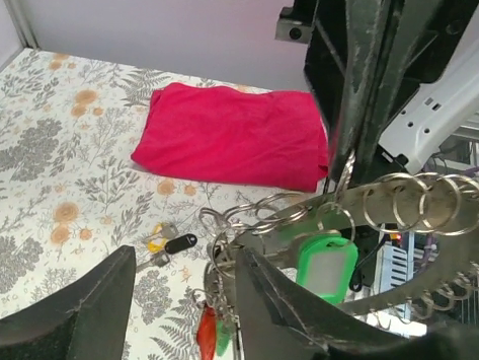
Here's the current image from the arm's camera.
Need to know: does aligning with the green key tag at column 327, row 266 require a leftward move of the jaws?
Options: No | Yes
No
